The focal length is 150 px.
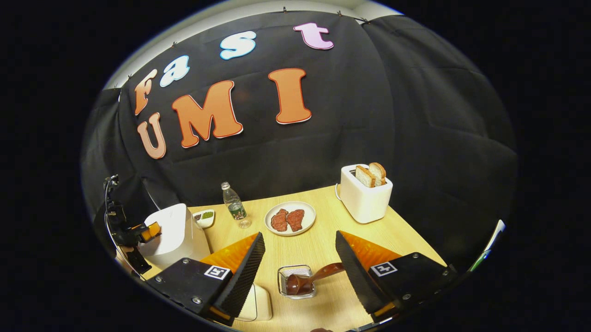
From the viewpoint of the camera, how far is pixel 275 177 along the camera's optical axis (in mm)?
738

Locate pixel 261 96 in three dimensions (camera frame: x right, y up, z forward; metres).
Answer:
(-0.155, 0.367, 0.563)

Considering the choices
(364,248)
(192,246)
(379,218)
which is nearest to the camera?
(364,248)

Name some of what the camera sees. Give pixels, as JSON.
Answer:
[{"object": "cooker", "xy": [173, 230]}, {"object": "wire chopstick holder", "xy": [283, 282]}]

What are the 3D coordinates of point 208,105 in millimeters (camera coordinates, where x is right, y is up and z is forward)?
(-410, 336, 535)

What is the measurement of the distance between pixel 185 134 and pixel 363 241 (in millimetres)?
825

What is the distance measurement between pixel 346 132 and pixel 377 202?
16.66 inches

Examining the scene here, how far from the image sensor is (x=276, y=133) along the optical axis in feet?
2.118

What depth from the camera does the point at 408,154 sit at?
597mm

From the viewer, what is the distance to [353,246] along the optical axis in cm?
10.3

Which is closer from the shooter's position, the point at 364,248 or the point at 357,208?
the point at 364,248

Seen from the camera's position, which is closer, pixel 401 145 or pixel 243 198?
pixel 401 145

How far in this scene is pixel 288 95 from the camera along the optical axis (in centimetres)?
57.6

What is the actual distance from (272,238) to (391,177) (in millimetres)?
731

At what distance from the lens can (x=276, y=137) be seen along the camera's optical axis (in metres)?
0.654

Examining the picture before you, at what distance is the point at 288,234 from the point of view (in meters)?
0.450

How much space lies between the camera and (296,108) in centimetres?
60.7

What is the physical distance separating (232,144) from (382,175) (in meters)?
0.630
